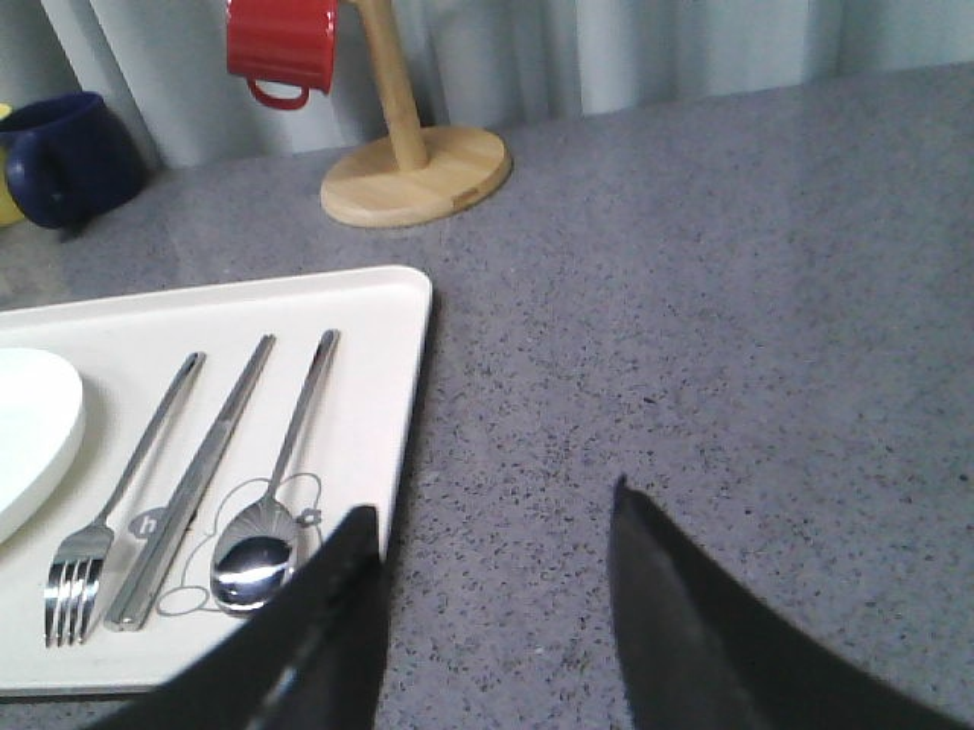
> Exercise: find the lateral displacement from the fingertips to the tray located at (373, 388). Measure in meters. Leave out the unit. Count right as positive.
-0.062
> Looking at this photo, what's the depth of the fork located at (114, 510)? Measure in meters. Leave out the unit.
0.354
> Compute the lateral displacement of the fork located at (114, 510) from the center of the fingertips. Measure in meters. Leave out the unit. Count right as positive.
-0.177
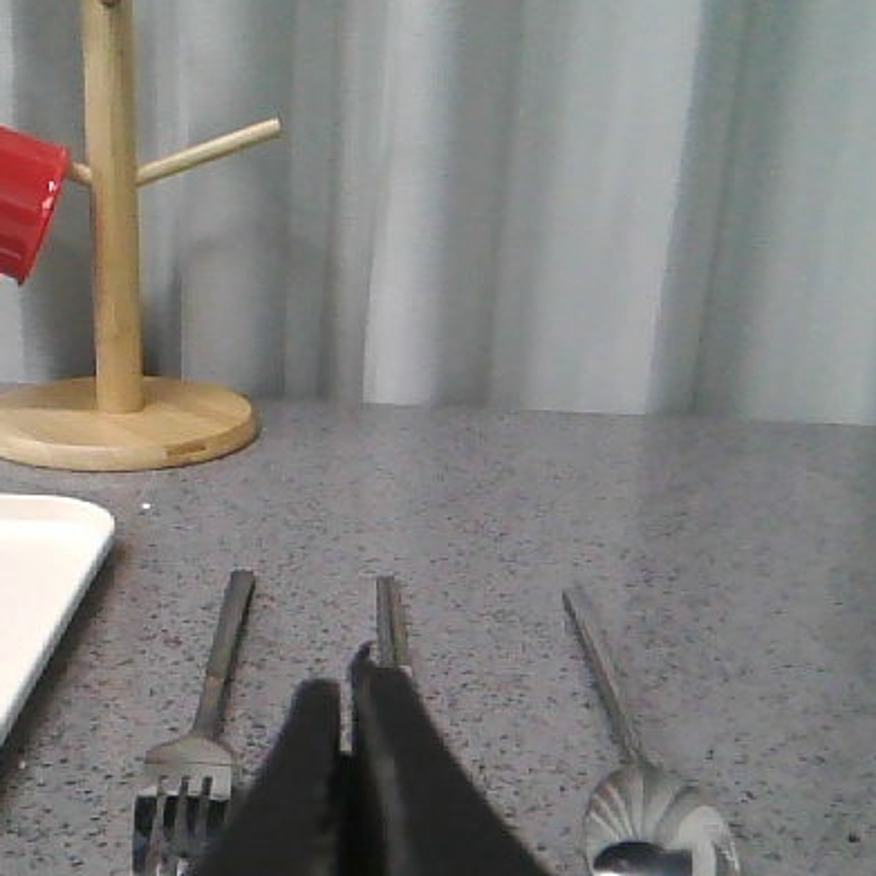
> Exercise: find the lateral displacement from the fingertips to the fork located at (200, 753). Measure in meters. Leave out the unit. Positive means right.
-0.039
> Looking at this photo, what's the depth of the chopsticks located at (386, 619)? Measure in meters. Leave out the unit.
0.395
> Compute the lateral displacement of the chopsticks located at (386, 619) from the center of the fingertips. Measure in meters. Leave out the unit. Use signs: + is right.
0.014
